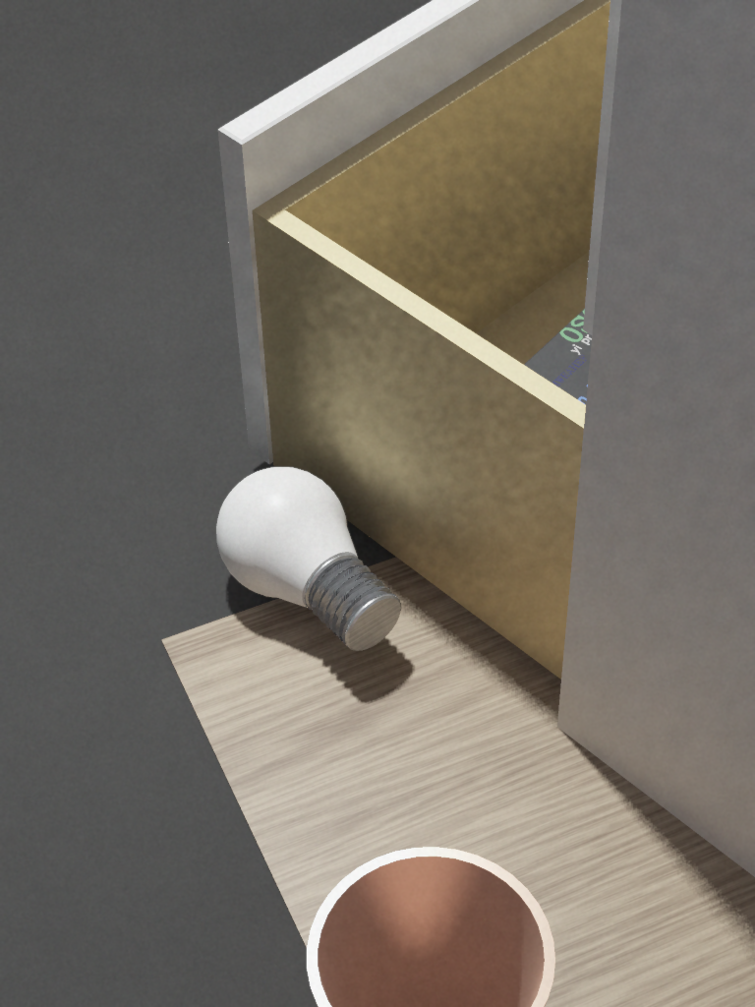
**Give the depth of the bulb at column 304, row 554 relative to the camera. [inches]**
27.2

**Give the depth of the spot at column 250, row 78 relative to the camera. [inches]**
37.3

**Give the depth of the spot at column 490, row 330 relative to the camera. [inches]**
31.8

